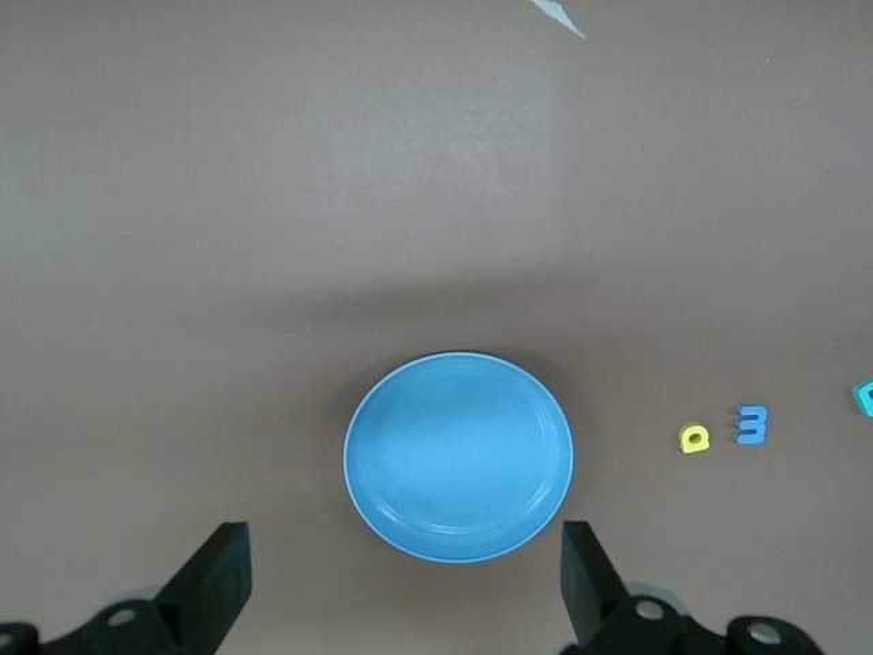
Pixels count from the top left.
With a tolerance of 3 cm, is the gripper pointed at the blue plate seen at (x=456, y=459)?
A. No B. Yes
A. No
What's the distance to the blue plate seen at (x=456, y=459) from the camera position?
A. 26.9 cm B. 47.4 cm
B. 47.4 cm
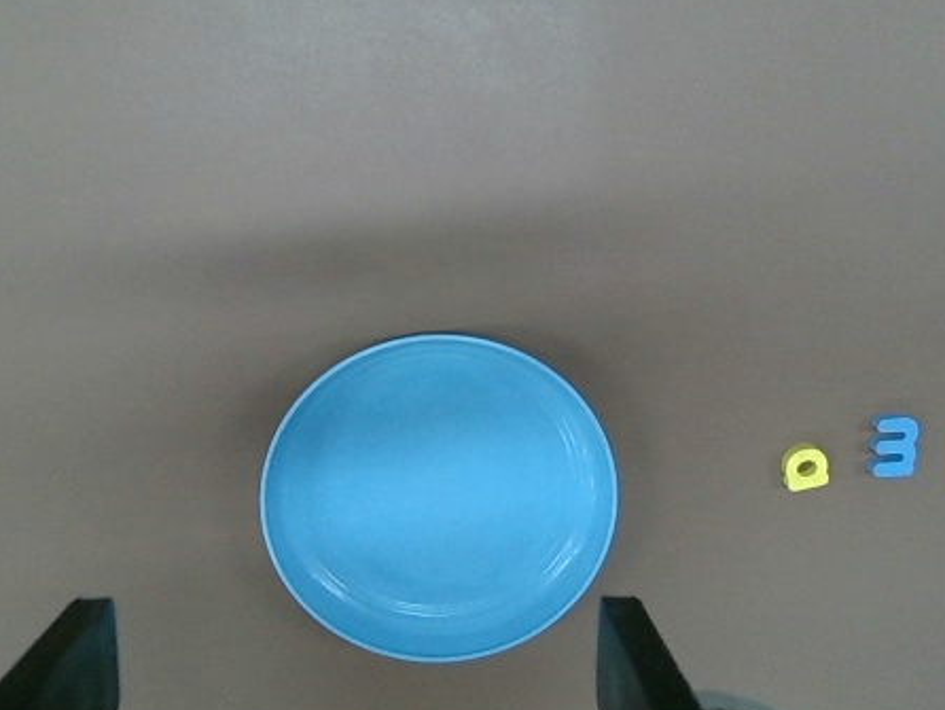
What's the distance to the blue plate seen at (x=439, y=499) from the camera position?
A. 47.4 cm B. 88.5 cm C. 165.4 cm
A. 47.4 cm
